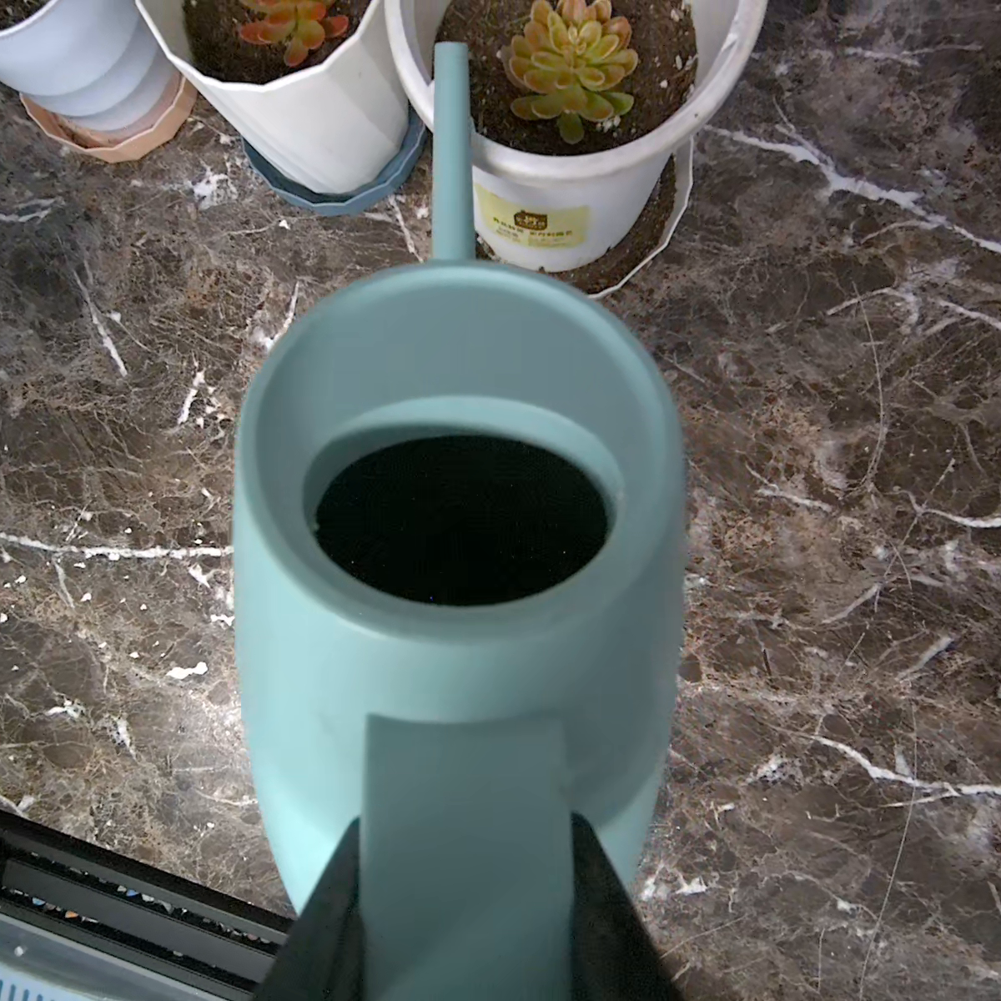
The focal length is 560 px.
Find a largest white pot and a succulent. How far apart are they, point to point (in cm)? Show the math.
Largest white pot: pixel (554, 206), depth ≈ 29.1 cm
Succulent: pixel (570, 57), depth ≈ 27.2 cm
Gap across the image ≈ 5.8 cm
Depth gap = 29.1 - 27.2 = 1.9 cm
Straight-line distance = √(gap across the image² + depth gap²) = √(5.8² + 1.9²) = 6.1 cm
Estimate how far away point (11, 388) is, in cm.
42.6
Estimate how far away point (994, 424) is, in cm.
36.1
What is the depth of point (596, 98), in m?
0.282
